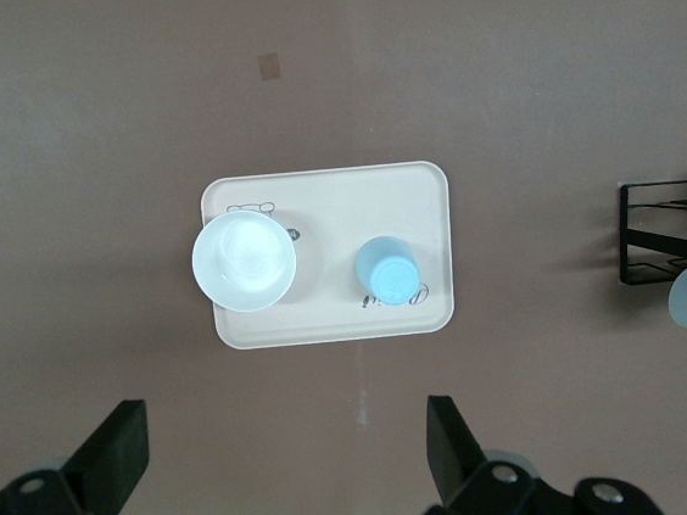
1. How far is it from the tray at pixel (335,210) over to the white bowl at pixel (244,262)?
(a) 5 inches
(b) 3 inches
a
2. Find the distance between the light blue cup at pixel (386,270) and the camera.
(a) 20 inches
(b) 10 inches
a
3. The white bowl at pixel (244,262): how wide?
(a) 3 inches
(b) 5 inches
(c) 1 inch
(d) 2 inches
b
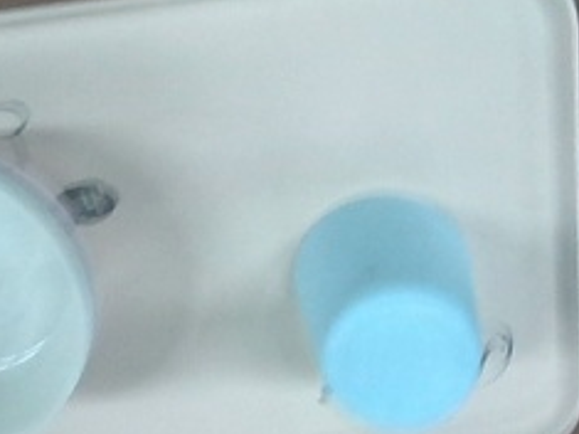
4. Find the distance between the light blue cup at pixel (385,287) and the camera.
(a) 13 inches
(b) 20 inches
a
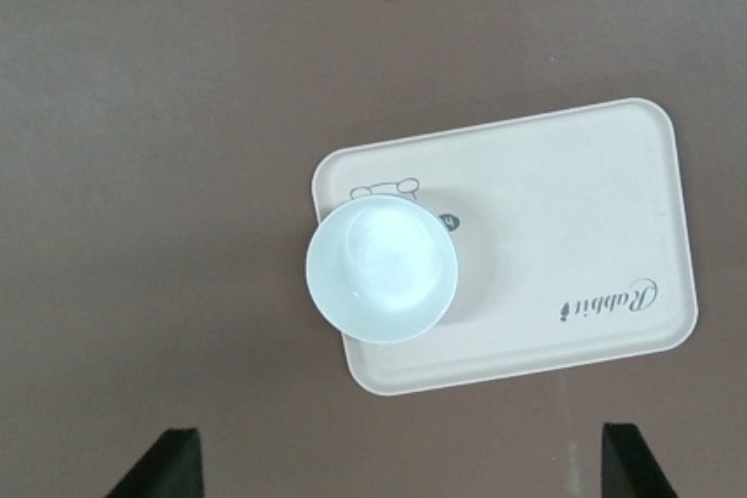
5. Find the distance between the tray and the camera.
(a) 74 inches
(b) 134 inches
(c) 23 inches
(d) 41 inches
c
